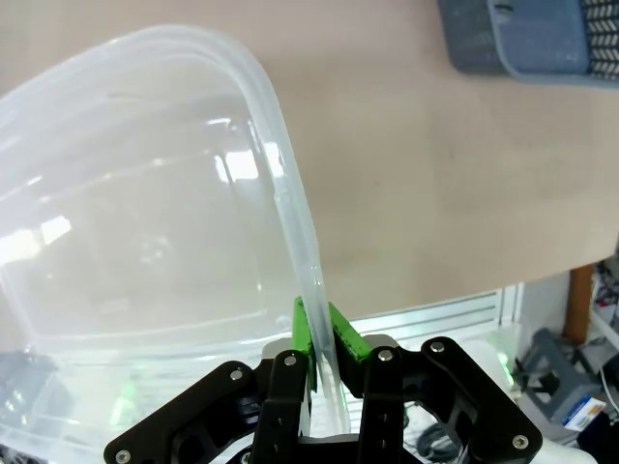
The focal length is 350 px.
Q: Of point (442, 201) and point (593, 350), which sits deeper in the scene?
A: Point (593, 350)
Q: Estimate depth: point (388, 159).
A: 13.7 inches
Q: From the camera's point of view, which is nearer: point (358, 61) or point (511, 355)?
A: Point (358, 61)
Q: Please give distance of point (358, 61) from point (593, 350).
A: 83.9 inches
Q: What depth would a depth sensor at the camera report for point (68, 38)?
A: 11.4 inches
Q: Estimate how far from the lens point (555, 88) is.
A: 12.2 inches
